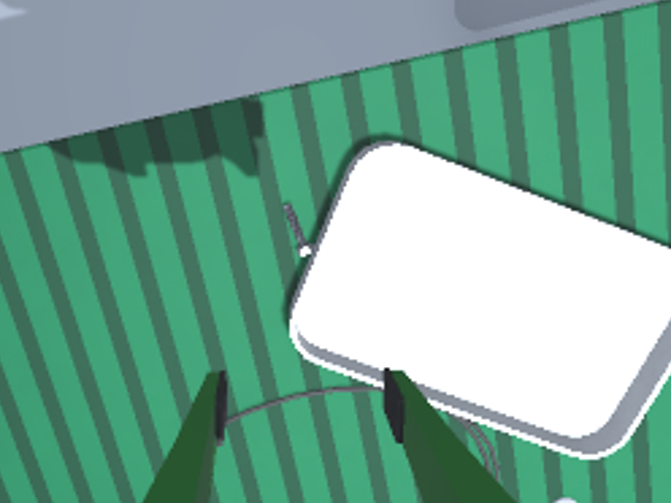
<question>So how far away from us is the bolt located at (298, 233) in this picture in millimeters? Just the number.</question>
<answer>380</answer>
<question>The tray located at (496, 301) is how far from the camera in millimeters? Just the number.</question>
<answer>407</answer>
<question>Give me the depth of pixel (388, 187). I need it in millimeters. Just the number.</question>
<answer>382</answer>
